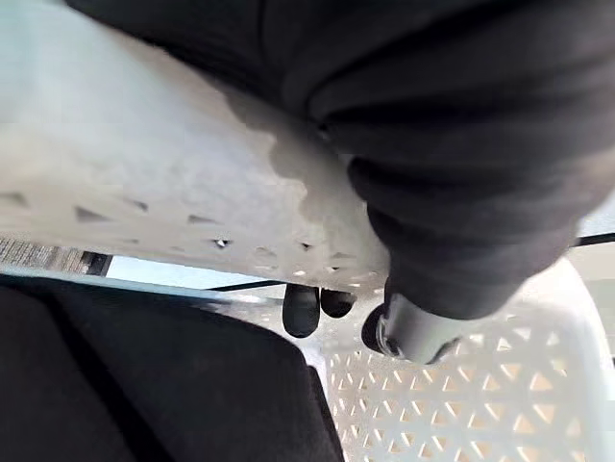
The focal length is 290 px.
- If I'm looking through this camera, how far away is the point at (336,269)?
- 10.8 cm
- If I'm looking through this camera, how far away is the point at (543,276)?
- 12.0 cm
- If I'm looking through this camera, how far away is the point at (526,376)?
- 12.7 cm
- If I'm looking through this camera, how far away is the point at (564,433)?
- 11.2 cm
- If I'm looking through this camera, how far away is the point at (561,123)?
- 4.3 cm
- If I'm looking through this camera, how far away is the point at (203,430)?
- 6.7 cm
